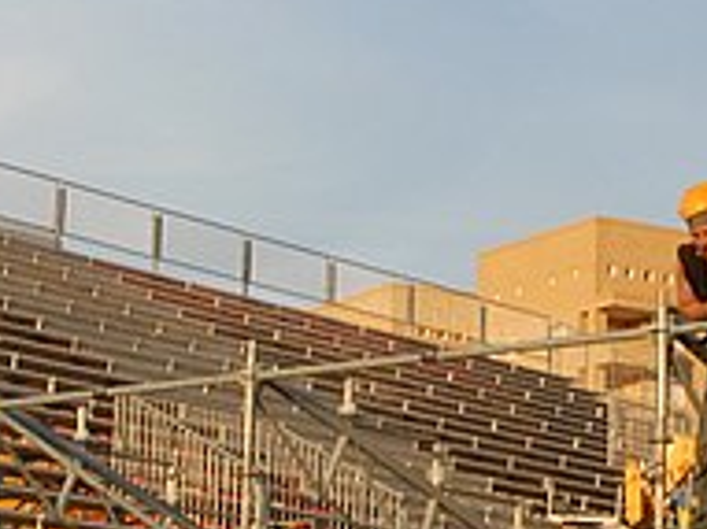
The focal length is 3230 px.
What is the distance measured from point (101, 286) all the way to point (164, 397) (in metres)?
5.71

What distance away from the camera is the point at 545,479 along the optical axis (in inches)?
1013

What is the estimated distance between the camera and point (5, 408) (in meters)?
17.6

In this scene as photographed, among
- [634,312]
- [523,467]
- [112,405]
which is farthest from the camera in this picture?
[634,312]

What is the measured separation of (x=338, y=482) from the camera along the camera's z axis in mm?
21439

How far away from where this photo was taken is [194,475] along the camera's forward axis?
2140 cm

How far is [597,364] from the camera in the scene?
44.8 metres

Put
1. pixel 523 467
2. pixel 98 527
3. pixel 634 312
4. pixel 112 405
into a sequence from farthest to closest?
pixel 634 312
pixel 523 467
pixel 112 405
pixel 98 527

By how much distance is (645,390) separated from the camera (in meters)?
43.6

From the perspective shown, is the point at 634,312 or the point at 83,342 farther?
the point at 634,312

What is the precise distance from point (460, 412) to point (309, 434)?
3.79 m

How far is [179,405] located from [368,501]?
2490 millimetres

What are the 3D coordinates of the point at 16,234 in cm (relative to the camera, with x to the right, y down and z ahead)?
(-312, -28, 3011)

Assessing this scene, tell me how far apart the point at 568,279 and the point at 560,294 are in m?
0.24

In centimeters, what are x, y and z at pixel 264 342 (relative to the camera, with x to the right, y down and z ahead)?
(-82, 72, 2986)

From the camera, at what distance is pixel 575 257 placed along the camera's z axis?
4681 centimetres

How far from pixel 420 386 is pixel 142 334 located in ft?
8.21

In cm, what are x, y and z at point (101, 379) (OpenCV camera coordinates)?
(-201, 92, 2596)

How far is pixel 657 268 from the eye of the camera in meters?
47.4

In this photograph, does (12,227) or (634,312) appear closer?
(12,227)

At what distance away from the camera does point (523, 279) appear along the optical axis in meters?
48.1

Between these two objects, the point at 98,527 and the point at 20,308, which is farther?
the point at 20,308

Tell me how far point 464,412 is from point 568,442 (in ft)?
3.85
